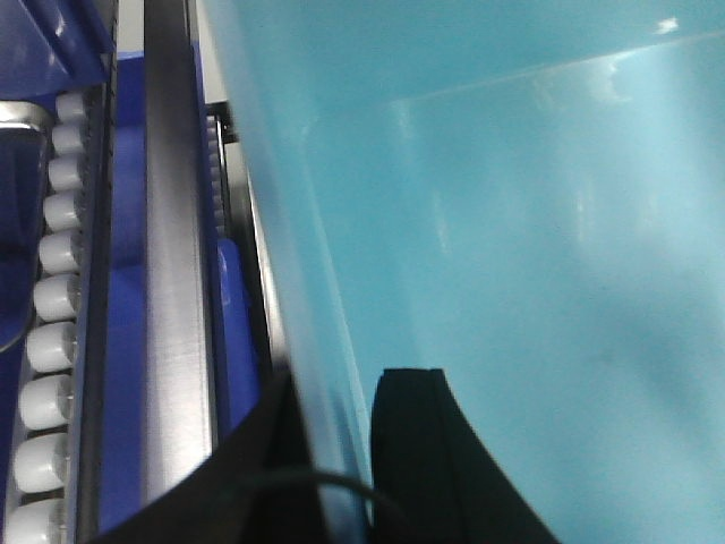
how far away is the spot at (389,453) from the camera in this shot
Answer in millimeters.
85 millimeters
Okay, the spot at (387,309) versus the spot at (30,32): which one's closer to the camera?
the spot at (387,309)
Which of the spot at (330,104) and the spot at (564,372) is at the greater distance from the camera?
the spot at (330,104)
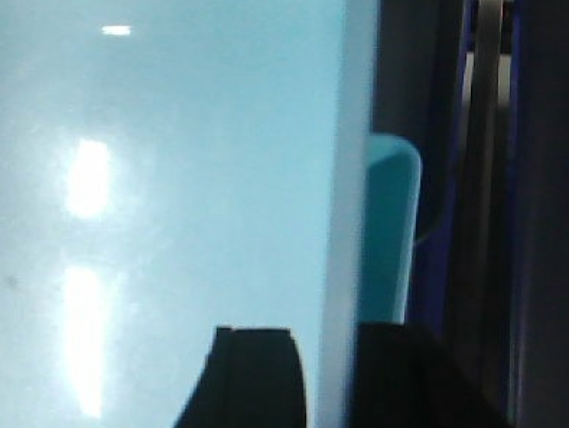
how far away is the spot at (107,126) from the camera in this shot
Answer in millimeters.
208 millimeters
